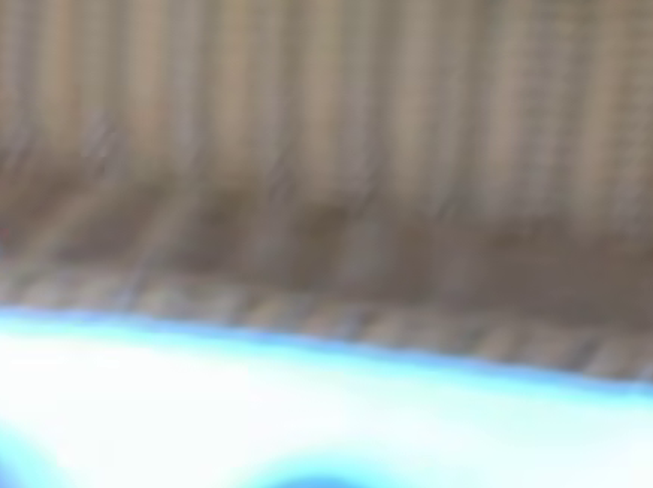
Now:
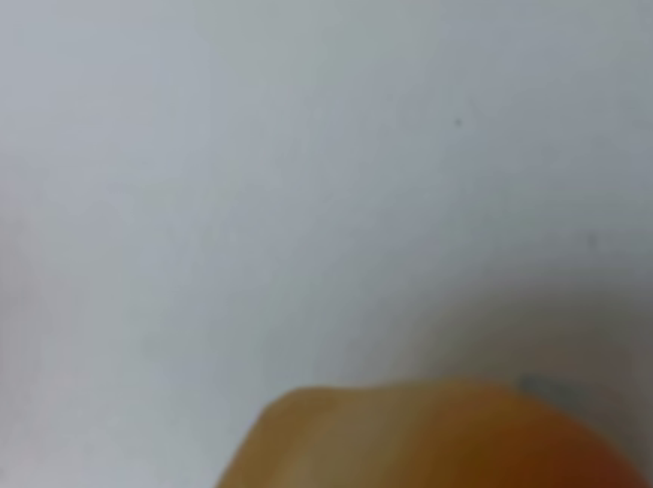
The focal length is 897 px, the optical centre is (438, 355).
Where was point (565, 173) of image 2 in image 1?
[302, 464]
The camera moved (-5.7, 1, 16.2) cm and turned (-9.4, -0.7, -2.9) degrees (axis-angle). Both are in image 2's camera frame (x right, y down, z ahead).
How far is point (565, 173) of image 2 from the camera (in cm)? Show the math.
Match in image 1: (302, 464)
Lens distortion: small
Corrected for the turn = (302, 464) rotated by (9.4, 0.7, 2.9) degrees = (312, 310)
Shift in x = 312 - 565 = -253 px
Pixels from centre = 312 - 438 = -126 px
Depth = (focal length * move right - pixels from centre * move ahead) / shift = (897 * (-5.7) - (-126) * 16.2) / (-253) = (-5112.9 - (-2041.2)) / (-253) = -3071.7 / (-253) = 12.1 cm
